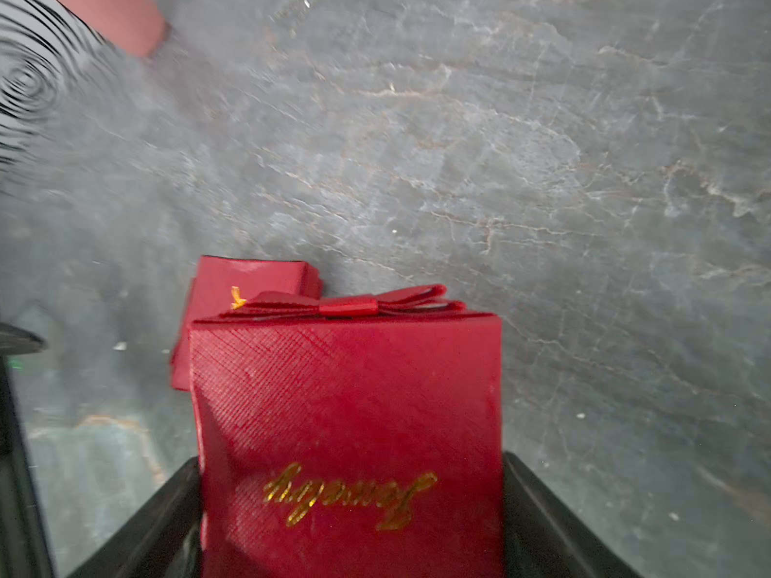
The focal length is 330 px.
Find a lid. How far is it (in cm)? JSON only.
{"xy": [347, 399], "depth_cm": 8.0}
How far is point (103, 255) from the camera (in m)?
0.326
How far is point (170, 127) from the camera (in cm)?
33.4
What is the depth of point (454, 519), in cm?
7.9
